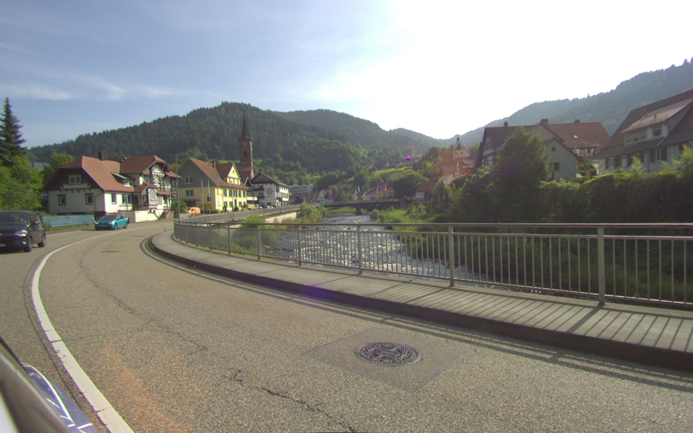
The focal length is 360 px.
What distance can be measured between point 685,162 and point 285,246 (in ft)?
118

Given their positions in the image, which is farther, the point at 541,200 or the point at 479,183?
the point at 479,183

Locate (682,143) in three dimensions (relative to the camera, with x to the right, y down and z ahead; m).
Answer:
(34.34, -7.06, 36.21)

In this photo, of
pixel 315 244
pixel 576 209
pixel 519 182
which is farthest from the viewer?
pixel 519 182

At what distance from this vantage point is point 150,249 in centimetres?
2050

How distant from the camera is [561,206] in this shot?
1416 inches

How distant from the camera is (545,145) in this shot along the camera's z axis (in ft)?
157

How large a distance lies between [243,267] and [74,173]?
54.6 metres

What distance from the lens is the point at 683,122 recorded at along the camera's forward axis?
124 feet

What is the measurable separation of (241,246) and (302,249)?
372 cm

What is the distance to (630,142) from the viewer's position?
44128 millimetres

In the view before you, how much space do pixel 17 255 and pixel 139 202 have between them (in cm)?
4700

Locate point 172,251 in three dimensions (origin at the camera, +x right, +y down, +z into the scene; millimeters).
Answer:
(-7938, 1655, 16978)

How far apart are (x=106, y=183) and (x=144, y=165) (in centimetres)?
823

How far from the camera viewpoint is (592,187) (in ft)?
109

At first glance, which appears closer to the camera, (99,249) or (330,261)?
(330,261)

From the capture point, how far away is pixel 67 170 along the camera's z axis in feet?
167

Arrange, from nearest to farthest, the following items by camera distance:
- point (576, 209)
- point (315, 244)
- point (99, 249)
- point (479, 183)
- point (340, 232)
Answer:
point (340, 232), point (315, 244), point (99, 249), point (576, 209), point (479, 183)

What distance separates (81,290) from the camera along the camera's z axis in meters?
8.24

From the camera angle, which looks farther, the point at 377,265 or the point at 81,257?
the point at 81,257

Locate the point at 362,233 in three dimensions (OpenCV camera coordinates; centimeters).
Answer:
(51, 41, 851)

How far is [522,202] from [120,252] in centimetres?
3775

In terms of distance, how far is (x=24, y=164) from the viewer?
4296cm
